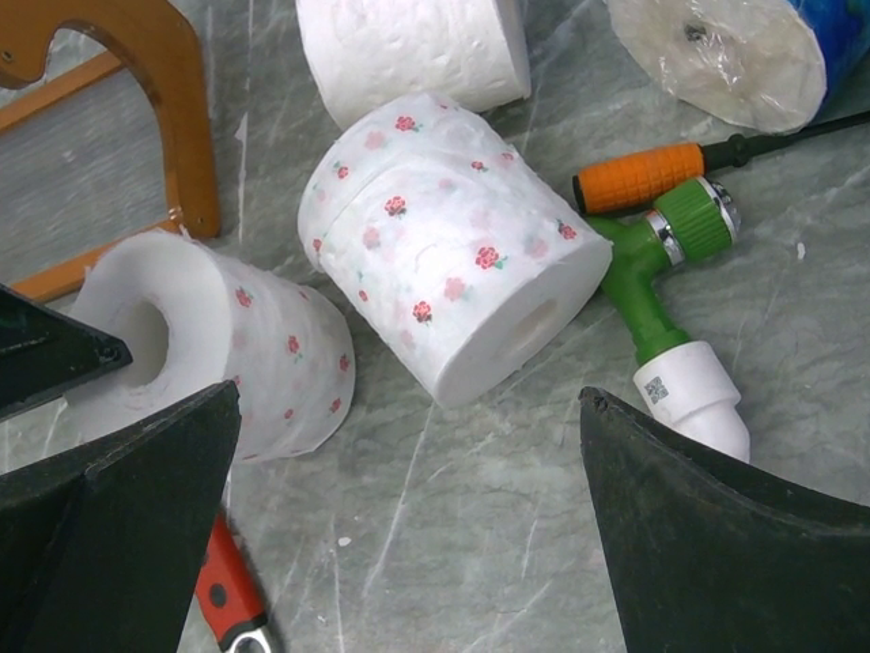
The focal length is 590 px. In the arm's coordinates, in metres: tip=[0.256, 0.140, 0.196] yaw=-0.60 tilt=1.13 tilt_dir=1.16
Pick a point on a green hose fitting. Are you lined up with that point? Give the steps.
Green hose fitting: pixel (689, 225)
Going straight down, the gripper lands at: (549, 429)
Offset right in the picture ~ 0.078 m
Offset up in the picture ~ 0.092 m
Picture right, in the arm's axes = (cos(yaw), sin(yaw)) = (cos(-0.60), sin(-0.60)) = (0.825, -0.565)
Picture up, in the arm's axes = (-sin(yaw), cos(yaw)) = (0.565, 0.825)
Move = offset right * picture right + offset up * picture up = 0.078 * (0.825, -0.565) + 0.092 * (0.565, 0.825) = (0.116, 0.032) m
Target = tip + move = (0.256, 0.140) + (0.116, 0.032) = (0.372, 0.172) m
Distance to move = sqrt(0.116**2 + 0.032**2) = 0.120 m
Lined up (within 0.02 m)? 0.120 >= 0.02, so no
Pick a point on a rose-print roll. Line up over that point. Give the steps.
Rose-print roll: pixel (465, 259)
Going straight down, the gripper lands at: (549, 429)
Offset right in the picture ~ -0.010 m
Offset up in the picture ~ 0.064 m
Picture right, in the arm's axes = (cos(yaw), sin(yaw)) = (cos(-0.60), sin(-0.60)) = (0.825, -0.565)
Picture up, in the arm's axes = (-sin(yaw), cos(yaw)) = (0.565, 0.825)
Move = offset right * picture right + offset up * picture up = -0.010 * (0.825, -0.565) + 0.064 * (0.565, 0.825) = (0.028, 0.058) m
Target = tip + move = (0.256, 0.140) + (0.028, 0.058) = (0.284, 0.198) m
Distance to move = sqrt(0.028**2 + 0.058**2) = 0.064 m
Lined up before the move (within 0.02 m)? 0.064 >= 0.02, so no
